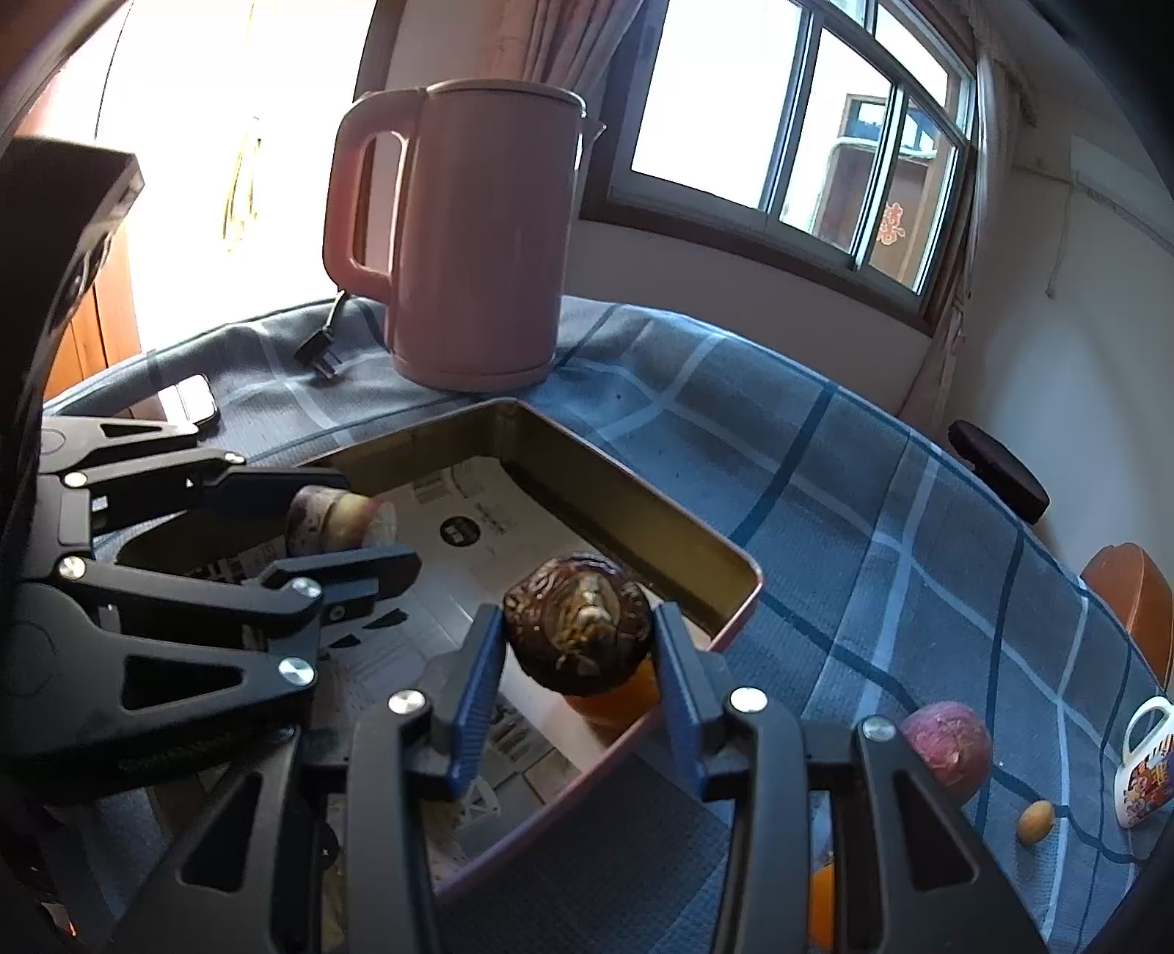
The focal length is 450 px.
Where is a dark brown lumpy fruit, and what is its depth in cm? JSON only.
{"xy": [577, 617], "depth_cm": 10.7}
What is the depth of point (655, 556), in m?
0.190
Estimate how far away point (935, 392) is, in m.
1.636
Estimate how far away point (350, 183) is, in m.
0.227
